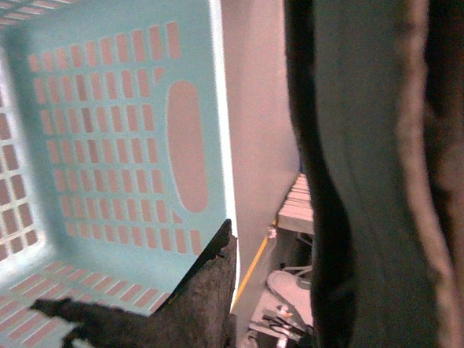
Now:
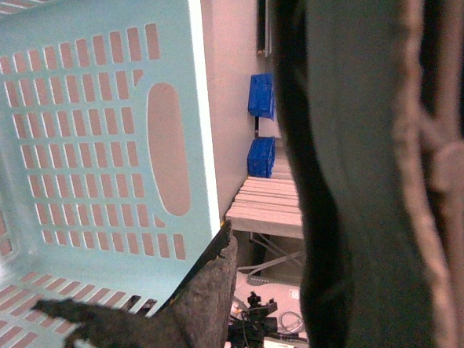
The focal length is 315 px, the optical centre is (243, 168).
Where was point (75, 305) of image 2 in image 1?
on the gripper
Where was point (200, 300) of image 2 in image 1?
on the gripper
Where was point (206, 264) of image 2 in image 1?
on the gripper
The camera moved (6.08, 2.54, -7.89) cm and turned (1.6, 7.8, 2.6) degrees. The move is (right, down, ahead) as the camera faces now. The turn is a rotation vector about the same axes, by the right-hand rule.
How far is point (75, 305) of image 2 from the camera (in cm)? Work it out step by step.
Same point in image 1: it moves with the camera, so can't triangulate
Depth by eye ≈ 6.8 cm
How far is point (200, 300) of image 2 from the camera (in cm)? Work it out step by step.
Same point in image 1: it moves with the camera, so can't triangulate
Depth by eye ≈ 7.1 cm
